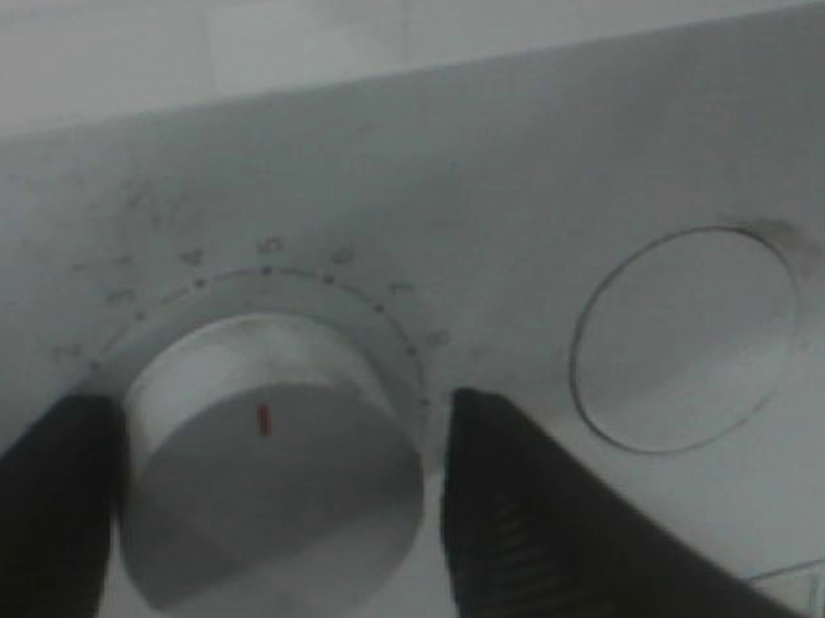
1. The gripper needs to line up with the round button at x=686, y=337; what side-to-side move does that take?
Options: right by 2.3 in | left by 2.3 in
right by 2.3 in
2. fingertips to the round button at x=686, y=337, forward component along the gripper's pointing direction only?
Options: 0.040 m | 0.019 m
0.019 m
